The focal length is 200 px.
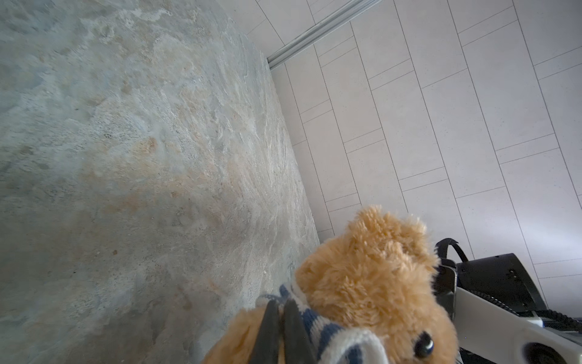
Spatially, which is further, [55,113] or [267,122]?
[267,122]

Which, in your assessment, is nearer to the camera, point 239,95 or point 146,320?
point 146,320

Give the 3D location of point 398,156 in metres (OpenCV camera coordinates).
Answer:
(0.395, -0.115, 0.678)

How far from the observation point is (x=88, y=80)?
0.201m

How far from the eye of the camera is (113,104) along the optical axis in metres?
0.216

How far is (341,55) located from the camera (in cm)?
71.3

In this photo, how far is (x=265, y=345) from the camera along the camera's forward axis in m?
0.065

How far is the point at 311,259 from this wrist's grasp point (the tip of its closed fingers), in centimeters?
5.8

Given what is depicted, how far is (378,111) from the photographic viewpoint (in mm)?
687

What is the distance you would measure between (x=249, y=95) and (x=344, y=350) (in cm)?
54.5

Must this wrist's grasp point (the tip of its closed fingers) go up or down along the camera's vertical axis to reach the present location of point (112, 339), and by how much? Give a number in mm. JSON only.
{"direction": "down", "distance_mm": 60}

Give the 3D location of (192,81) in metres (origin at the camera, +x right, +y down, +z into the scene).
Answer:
(-0.148, -0.178, 0.342)

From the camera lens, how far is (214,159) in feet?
1.101

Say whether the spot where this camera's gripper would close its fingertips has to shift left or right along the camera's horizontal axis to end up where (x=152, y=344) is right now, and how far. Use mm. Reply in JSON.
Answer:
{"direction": "left", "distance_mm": 119}

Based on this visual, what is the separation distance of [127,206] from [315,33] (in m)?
0.800

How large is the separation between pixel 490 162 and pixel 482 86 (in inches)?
8.07

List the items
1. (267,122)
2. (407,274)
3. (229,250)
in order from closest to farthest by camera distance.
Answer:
(407,274) < (229,250) < (267,122)

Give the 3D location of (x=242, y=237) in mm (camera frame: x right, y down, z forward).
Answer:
(-66, 70, 347)

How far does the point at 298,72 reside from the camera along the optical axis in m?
0.775

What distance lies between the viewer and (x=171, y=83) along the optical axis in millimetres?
297

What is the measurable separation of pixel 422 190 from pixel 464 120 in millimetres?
220

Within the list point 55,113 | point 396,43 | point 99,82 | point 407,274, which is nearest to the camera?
point 407,274

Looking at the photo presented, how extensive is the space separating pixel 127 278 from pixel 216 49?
17.50 inches

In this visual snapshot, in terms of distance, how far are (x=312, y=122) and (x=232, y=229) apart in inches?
22.66

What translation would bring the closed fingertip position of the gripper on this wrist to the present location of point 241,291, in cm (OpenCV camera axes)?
(-5.9, 8.8, 21.7)

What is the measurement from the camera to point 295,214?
59.1 cm
